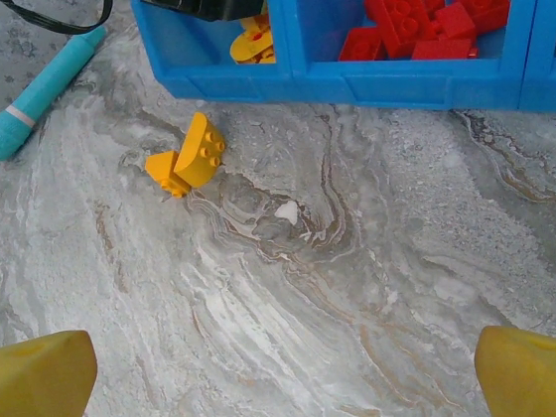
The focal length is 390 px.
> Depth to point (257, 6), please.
290 millimetres.
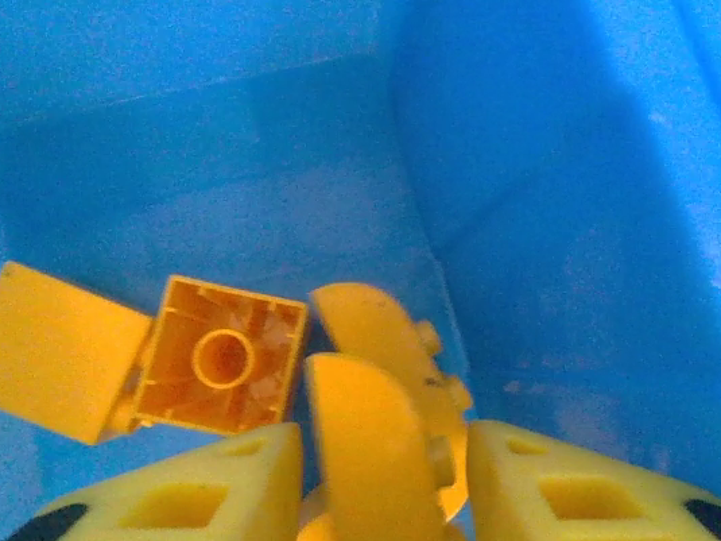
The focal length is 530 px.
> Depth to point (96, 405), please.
124 millimetres.
